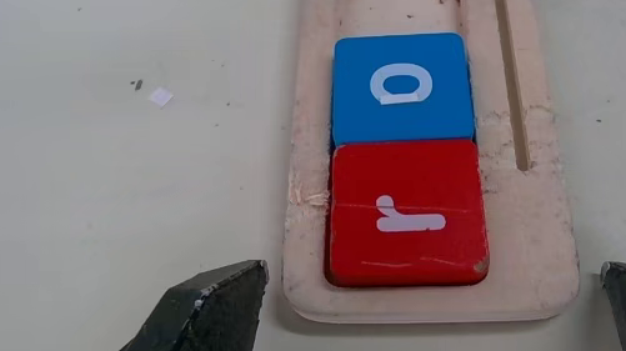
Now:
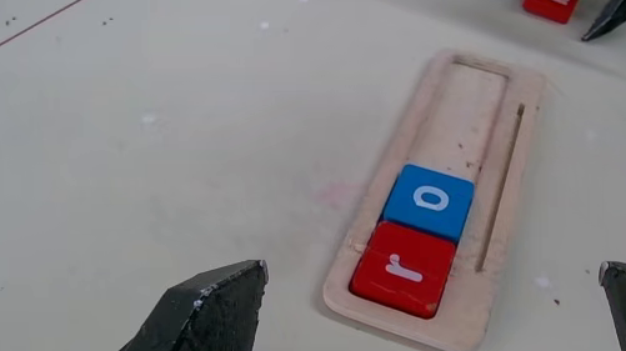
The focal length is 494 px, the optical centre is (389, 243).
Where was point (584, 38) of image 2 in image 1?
out of view
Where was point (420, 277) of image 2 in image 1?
moved
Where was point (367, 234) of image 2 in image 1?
moved
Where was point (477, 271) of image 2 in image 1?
moved
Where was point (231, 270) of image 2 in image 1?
on the gripper
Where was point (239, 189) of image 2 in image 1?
out of view
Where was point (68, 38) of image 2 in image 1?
out of view
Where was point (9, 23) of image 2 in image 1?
out of view
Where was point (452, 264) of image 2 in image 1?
moved
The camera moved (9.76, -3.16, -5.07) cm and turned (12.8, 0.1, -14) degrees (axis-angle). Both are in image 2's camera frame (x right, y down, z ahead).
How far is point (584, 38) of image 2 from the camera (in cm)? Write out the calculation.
Same point in image 1: out of view, so can't triangulate
Depth by eye ≈ 28.8 cm
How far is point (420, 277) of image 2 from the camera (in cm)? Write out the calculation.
Same point in image 1: it moved, so can't triangulate
Depth by eye ≈ 17.6 cm
